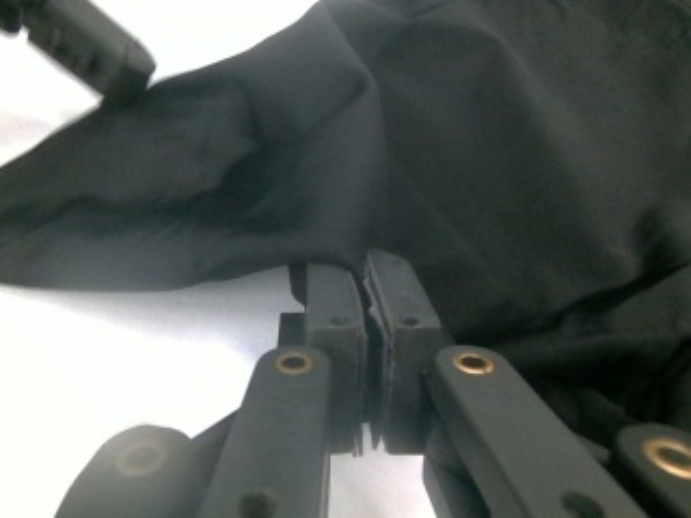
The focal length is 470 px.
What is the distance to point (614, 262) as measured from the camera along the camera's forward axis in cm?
13.1

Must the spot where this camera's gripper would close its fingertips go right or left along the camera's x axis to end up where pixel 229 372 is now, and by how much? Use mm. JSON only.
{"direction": "left", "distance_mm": 35}

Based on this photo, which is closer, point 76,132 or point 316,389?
point 316,389

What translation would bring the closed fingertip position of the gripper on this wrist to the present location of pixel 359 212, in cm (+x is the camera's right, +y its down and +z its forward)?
(0.3, -1.8, 0.5)

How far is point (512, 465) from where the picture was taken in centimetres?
5.1

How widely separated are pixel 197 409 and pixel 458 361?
89mm

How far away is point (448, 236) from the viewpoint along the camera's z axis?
5.46 inches

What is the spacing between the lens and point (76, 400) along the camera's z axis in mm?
133

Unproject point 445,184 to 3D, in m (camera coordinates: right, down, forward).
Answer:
(0.033, -0.024, 0.156)

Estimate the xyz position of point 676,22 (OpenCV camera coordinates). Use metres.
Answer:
(0.135, -0.097, 0.201)

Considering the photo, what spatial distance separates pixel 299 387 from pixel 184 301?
0.097 metres

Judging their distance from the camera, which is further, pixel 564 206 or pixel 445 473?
pixel 564 206

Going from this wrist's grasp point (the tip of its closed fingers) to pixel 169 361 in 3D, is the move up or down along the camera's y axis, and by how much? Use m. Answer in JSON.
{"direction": "down", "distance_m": 0.025}

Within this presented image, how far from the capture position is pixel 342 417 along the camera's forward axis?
77 mm

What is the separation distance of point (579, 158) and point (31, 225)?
0.182 m

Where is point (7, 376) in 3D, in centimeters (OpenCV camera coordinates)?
(-10.5, 3.7, 13.8)

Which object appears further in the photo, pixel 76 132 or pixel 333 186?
pixel 76 132

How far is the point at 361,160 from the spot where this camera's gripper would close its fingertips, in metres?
0.036

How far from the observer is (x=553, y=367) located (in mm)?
102

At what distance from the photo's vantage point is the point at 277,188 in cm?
13.2

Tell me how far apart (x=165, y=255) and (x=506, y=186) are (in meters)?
0.108

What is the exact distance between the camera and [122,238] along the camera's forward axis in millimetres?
140

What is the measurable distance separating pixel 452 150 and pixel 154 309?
114 millimetres

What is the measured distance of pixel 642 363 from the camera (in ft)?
0.332

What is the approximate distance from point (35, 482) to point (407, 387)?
113 mm

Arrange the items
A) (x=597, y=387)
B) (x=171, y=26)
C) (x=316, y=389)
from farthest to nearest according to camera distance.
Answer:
(x=171, y=26) > (x=597, y=387) > (x=316, y=389)

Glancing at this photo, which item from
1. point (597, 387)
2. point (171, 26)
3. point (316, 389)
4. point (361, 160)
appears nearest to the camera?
point (316, 389)
